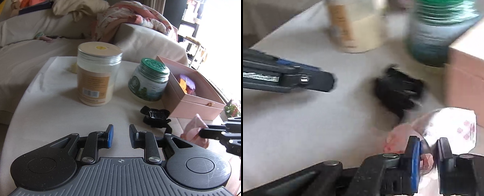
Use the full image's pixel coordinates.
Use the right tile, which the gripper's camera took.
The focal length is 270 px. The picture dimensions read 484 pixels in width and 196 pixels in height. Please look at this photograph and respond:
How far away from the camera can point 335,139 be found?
0.778ft

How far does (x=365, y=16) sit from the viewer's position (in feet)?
0.956

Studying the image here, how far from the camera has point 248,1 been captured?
89.4 cm

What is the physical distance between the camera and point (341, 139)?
0.772 feet

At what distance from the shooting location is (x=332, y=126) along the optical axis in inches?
9.79

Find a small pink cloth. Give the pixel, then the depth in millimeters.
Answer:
(452, 124), 144 millimeters

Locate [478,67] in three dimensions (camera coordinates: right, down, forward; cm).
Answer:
(8.1, -2.2, 17.9)

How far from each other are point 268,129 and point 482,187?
9.21 inches

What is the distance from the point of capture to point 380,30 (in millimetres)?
313

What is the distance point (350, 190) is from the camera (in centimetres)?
7.4

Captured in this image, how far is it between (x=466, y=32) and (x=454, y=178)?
0.170m

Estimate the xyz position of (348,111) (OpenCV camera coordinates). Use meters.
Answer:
(-0.015, 0.013, 0.259)

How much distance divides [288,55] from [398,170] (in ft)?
0.966

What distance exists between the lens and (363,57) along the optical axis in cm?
31.6

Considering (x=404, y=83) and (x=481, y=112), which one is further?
(x=404, y=83)

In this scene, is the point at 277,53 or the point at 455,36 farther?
the point at 277,53

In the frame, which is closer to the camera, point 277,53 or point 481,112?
point 481,112

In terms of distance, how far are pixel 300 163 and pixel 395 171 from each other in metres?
0.150
